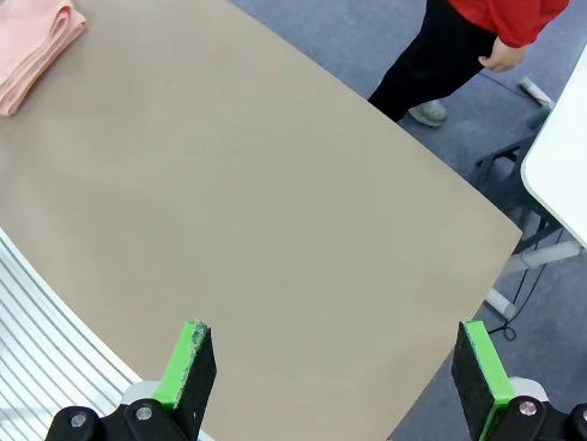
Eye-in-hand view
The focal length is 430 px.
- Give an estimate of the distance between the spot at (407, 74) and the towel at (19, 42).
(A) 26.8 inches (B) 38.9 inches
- B
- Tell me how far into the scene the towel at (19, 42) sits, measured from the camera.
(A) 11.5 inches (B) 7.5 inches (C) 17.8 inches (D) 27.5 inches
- D
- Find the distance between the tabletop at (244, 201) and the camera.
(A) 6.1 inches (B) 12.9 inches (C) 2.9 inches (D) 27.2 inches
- D
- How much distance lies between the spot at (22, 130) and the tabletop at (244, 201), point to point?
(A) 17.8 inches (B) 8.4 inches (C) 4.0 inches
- A
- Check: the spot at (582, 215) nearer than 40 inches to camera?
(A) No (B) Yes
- B
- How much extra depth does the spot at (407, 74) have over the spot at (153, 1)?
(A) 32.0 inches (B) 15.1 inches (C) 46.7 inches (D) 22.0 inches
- B
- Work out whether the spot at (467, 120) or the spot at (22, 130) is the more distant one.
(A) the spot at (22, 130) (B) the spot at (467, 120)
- B
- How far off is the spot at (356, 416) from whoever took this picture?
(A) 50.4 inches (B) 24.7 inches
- B
